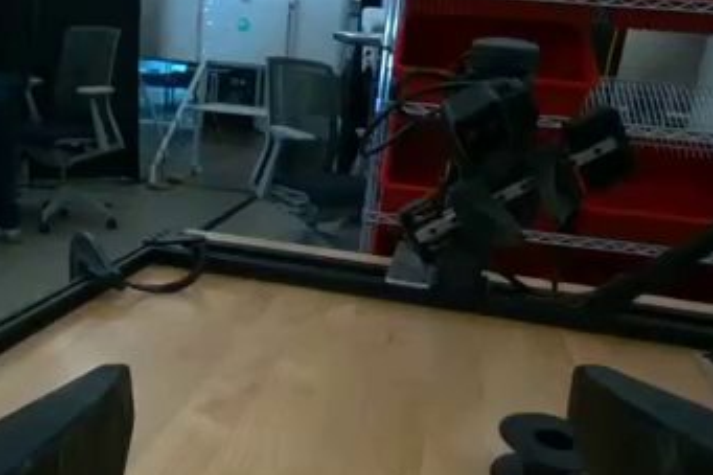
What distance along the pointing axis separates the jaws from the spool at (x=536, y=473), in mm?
252 millimetres

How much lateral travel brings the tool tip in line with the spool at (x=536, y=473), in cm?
right: 13.8 centimetres

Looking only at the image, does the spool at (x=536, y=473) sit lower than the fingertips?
yes

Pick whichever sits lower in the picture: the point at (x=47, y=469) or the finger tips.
the point at (x=47, y=469)

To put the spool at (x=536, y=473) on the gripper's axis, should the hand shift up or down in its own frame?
down

